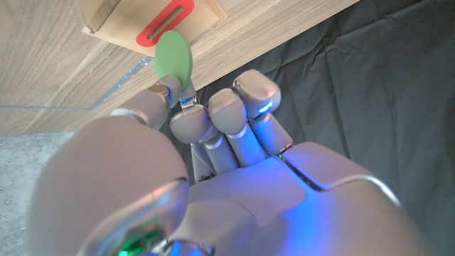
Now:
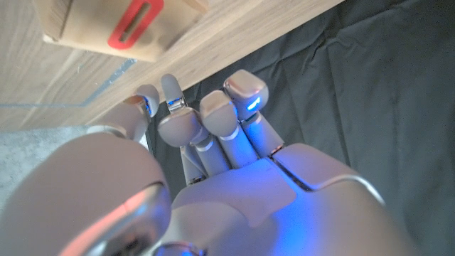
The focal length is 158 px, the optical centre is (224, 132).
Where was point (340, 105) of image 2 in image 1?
[340, 108]
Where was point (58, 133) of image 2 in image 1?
[61, 138]
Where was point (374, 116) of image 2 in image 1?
[373, 118]
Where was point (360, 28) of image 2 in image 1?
[356, 36]
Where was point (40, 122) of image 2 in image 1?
[45, 126]
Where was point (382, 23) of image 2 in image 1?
[376, 31]
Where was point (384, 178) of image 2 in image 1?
[386, 179]
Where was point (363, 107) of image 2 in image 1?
[362, 109]
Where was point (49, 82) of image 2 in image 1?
[61, 84]
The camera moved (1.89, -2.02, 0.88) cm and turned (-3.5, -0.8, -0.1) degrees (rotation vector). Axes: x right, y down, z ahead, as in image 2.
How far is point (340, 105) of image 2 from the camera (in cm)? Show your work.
Same point in image 1: (340, 108)
Lens distortion: small
Corrected for the turn = (340, 108) rotated by (3.5, 0.8, 0.1) degrees = (345, 98)
Disparity in y = 98 - 105 = -7 px, too small to triangulate
Estimated depth: about 39.9 cm
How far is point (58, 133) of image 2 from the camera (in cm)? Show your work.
Same point in image 1: (61, 138)
Lens distortion: small
Corrected for the turn = (61, 138) rotated by (3.5, 0.8, 0.1) degrees = (66, 128)
Disparity in x = 66 - 58 = 8 px, too small to triangulate
Estimated depth: about 56.1 cm
